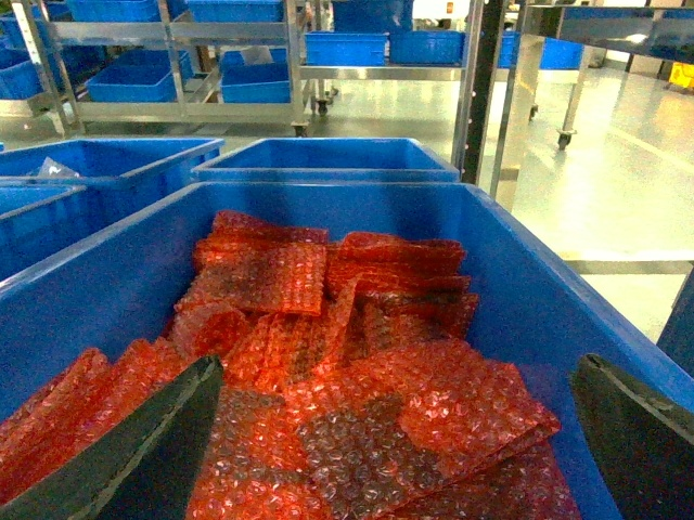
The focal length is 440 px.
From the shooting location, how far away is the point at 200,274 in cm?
45.0

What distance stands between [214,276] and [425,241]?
226 mm

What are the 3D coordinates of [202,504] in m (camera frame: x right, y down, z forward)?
(-0.072, 0.112, 0.206)

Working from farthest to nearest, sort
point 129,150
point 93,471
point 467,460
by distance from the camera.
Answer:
point 129,150
point 467,460
point 93,471

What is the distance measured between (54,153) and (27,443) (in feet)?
2.87

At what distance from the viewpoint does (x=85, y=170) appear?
3.168 ft

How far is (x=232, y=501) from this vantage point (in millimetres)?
210

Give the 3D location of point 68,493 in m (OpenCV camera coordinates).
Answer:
(-0.040, 0.031, 0.060)

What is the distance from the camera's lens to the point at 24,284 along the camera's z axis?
0.849 feet

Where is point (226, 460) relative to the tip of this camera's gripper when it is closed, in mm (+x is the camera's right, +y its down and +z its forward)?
(-76, 78, 127)

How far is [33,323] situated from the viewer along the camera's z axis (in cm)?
26.1

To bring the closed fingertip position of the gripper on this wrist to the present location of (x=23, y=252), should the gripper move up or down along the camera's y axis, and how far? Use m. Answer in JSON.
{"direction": "up", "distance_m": 0.039}

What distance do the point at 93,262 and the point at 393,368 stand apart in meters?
0.23

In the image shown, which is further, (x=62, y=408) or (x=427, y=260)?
(x=427, y=260)

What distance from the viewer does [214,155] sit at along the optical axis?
92.7 centimetres

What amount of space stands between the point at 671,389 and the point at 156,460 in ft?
0.61

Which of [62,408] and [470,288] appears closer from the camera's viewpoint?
[62,408]

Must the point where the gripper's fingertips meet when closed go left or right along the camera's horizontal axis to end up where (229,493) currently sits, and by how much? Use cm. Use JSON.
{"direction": "left", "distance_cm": 7.0}

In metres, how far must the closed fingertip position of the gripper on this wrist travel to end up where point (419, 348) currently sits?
0.22

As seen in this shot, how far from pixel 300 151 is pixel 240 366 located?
2.431 feet

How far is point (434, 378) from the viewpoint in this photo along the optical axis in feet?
0.90

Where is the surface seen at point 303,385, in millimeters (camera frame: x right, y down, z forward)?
(-34, 78, 291)

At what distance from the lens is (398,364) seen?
11.55 inches

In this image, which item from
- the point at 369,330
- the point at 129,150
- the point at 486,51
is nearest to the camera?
the point at 369,330

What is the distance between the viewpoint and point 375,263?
0.46 meters

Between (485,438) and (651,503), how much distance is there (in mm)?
166

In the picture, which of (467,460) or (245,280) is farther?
(245,280)
